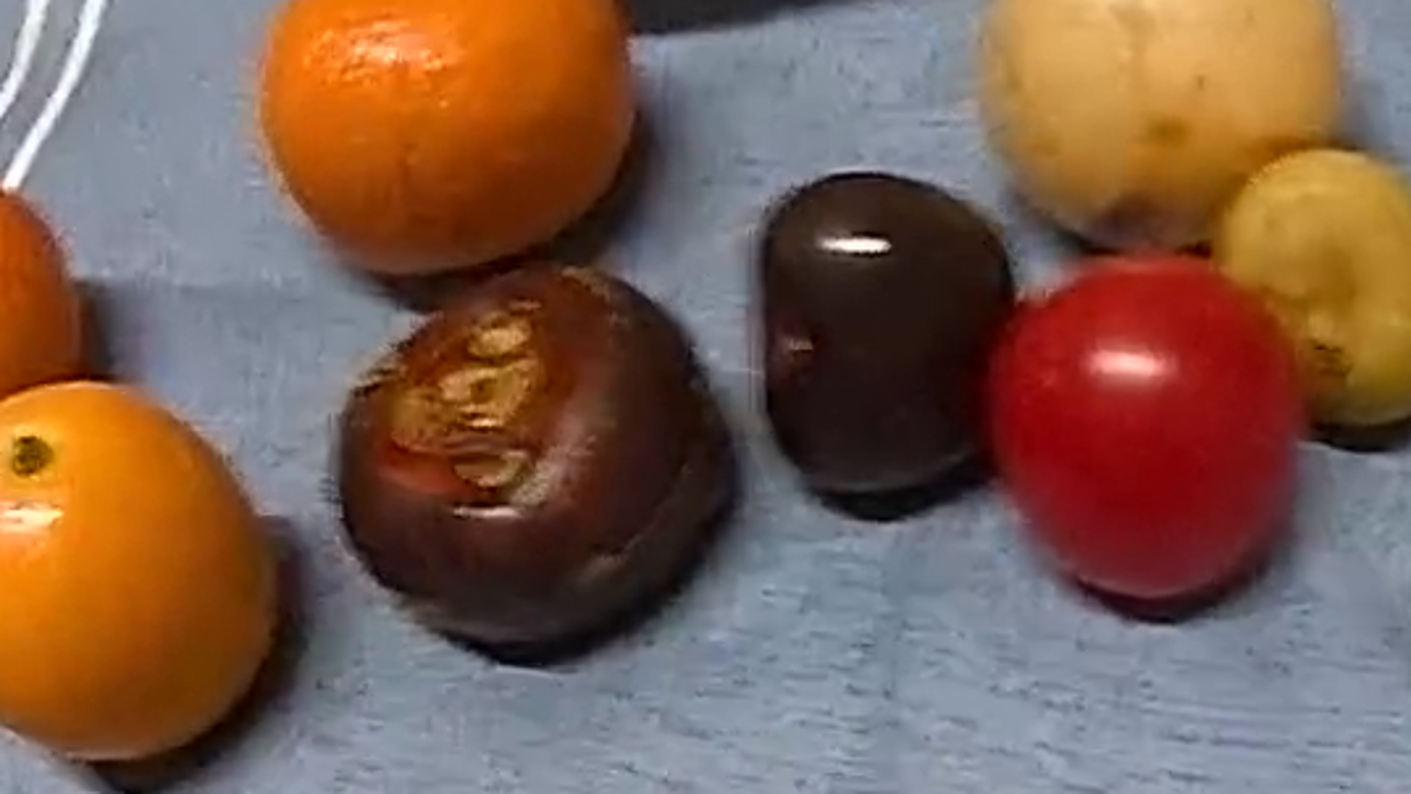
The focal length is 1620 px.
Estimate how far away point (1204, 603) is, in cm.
15.3
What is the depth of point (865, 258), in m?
0.155
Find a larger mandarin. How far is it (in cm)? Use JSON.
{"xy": [450, 95], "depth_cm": 17.3}
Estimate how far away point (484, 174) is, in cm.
17.7
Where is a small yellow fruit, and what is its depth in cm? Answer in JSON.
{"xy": [1343, 285], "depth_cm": 15.1}
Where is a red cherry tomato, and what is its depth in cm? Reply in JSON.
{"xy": [1146, 424], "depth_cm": 14.1}
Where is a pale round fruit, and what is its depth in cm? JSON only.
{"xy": [1160, 61], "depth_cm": 16.1}
